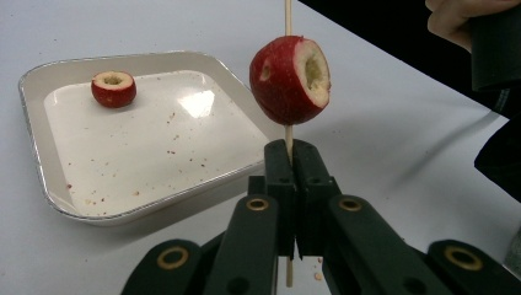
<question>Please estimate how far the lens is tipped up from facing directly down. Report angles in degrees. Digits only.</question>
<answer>48</answer>
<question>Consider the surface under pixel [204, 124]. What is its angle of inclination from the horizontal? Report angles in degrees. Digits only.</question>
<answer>1</answer>
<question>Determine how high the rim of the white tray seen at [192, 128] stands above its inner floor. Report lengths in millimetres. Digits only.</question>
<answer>15</answer>
